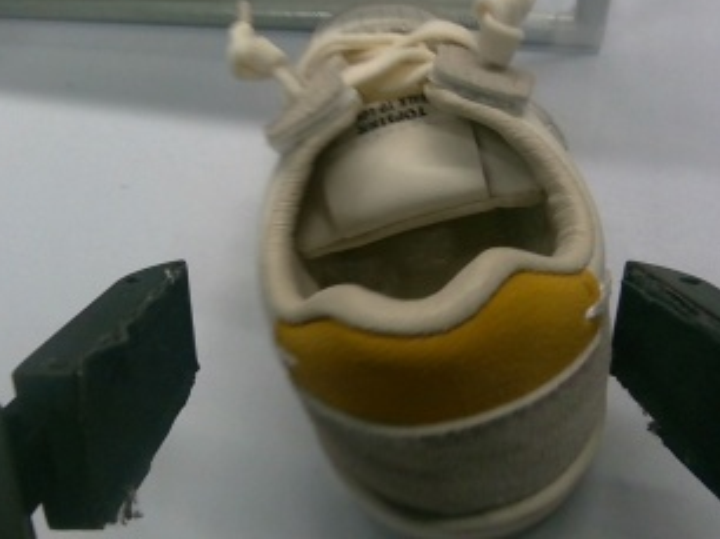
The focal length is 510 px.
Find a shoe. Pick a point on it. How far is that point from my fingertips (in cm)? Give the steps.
Where the fingertips would meet: pixel (397, 286), depth: about 11.2 cm
Shoe: pixel (403, 76), depth: about 10.5 cm
Forward = object depth - fingertip depth = 10.5 - 11.2 = -0.7 cm
Right of the fingertips: about 0.1 cm
Down from the fingertips: about -4.3 cm
Total distance = sqrt(forward^2 + right^2 + down^2) = sqrt((-0.7)^2 + 0.1^2 + (-4.3)^2) = 4.4 cm
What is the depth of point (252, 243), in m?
0.167
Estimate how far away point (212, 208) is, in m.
0.180
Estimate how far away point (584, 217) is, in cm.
8.2
